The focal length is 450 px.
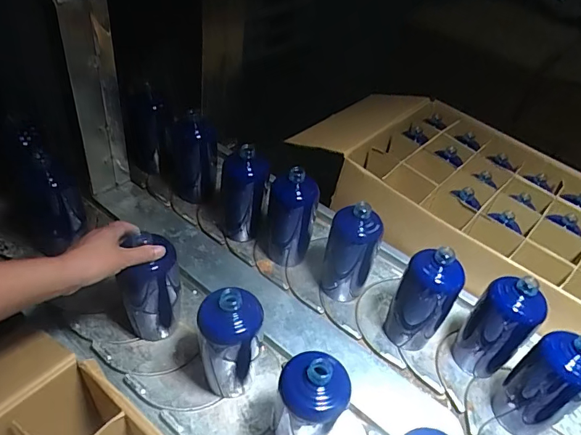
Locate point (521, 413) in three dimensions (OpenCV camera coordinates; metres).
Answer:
(0.325, 0.276, 0.634)

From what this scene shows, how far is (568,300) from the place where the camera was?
70.3 cm

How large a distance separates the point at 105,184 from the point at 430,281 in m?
0.62

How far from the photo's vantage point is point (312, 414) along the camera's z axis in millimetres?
485

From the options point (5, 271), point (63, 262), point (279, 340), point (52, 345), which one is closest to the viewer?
point (5, 271)

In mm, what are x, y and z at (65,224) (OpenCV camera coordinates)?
(-370, 12, 743)

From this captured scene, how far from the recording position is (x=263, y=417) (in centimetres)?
63.6

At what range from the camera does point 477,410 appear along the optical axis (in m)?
0.66

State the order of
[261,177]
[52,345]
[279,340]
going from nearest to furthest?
[52,345] → [279,340] → [261,177]

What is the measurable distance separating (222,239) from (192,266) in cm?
9.5

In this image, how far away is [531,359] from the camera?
60.9cm

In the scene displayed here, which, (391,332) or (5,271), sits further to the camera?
(391,332)

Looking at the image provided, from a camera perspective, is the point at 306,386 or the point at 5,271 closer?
the point at 5,271

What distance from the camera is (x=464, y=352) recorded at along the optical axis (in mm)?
723

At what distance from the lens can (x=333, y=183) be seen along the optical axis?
947 mm

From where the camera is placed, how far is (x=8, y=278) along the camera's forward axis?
433mm

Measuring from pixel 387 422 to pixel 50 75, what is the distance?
727 mm

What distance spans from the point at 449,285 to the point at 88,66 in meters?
0.64

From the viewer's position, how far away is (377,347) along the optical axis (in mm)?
716

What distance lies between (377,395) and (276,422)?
165 millimetres

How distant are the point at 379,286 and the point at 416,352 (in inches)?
5.41

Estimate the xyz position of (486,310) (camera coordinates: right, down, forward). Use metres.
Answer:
(0.287, 0.135, 0.659)

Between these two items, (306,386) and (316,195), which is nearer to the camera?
(306,386)
